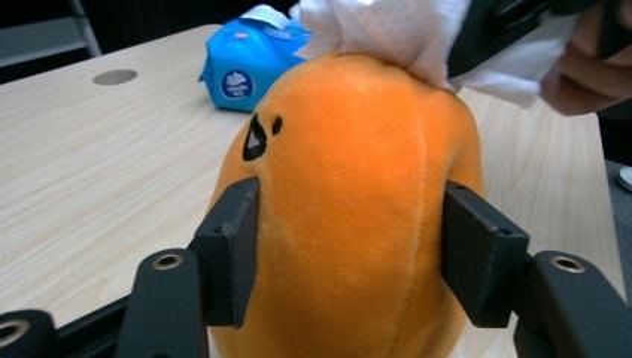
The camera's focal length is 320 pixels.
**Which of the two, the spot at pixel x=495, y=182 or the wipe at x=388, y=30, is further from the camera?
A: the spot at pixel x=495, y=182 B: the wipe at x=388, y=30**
A

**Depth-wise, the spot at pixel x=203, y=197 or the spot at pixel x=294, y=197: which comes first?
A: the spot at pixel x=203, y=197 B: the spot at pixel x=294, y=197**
B

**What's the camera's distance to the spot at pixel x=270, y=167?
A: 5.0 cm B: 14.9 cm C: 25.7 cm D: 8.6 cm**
D

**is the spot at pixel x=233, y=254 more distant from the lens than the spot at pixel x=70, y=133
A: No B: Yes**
A

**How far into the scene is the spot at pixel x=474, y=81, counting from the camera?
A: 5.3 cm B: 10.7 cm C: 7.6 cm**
B

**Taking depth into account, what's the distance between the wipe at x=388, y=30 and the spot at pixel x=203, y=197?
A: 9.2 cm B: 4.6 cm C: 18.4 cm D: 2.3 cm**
C

